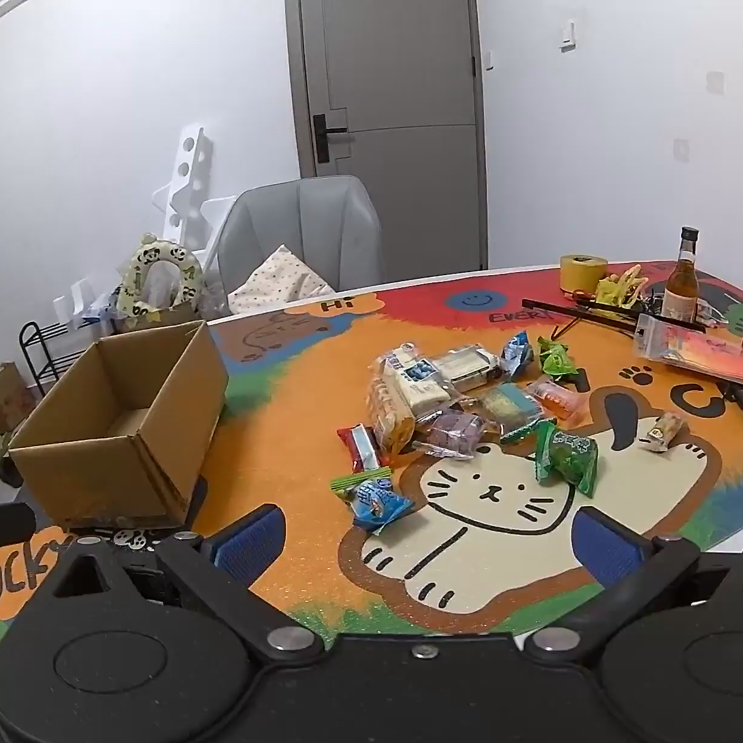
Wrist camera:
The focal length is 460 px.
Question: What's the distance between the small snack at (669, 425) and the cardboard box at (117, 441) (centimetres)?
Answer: 45.8

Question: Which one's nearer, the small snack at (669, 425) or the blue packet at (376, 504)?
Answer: blue packet

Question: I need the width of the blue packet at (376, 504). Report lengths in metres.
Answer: 0.038

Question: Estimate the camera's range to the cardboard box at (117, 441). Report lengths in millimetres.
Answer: 270

